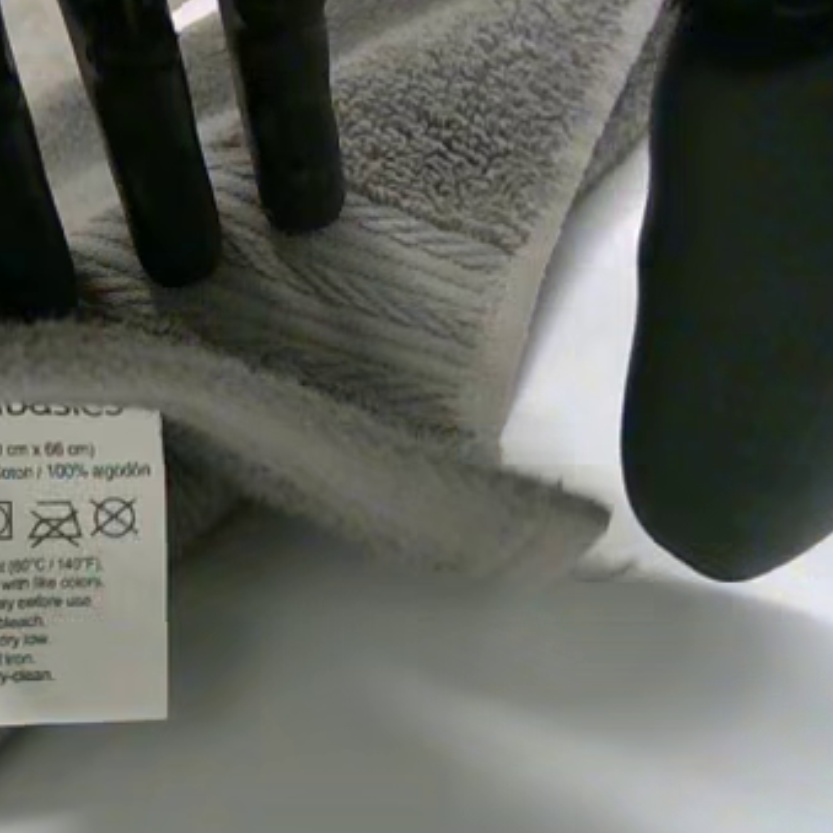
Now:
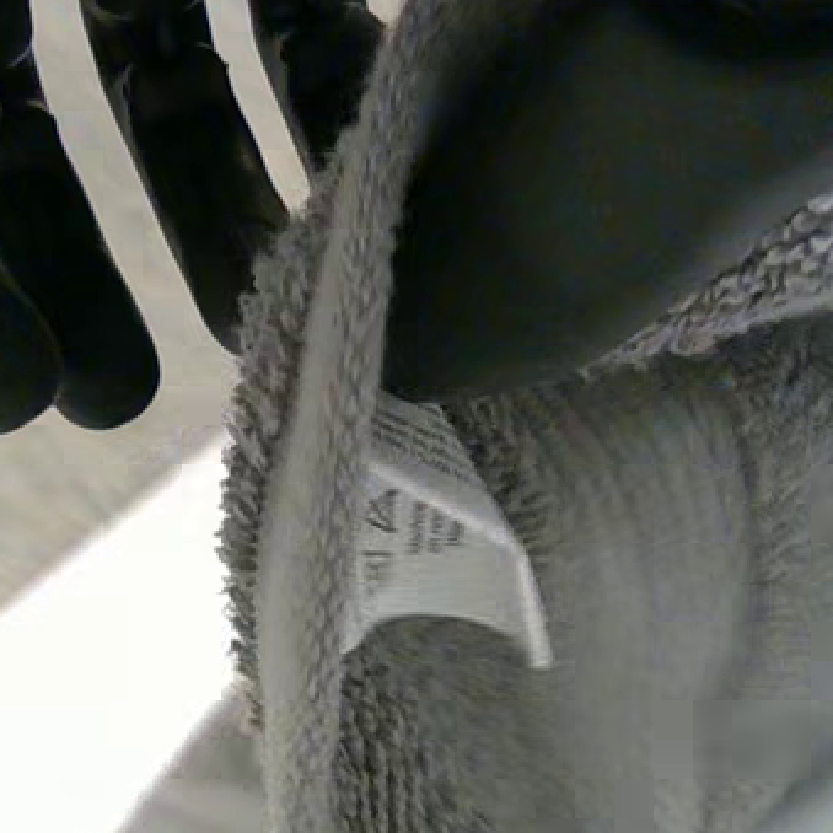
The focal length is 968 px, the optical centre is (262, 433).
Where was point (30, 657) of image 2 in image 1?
out of view
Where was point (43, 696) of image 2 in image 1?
out of view
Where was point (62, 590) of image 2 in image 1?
out of view
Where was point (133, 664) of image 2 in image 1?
out of view
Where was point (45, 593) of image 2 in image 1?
out of view
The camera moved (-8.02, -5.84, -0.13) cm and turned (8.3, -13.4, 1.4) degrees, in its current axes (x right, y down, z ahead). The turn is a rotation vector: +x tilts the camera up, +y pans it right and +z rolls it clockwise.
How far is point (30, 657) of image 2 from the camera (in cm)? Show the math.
In image 1: out of view, so can't triangulate
Depth ≈ 55.2 cm
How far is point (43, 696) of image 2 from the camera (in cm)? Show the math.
In image 1: out of view, so can't triangulate
Depth ≈ 49.3 cm
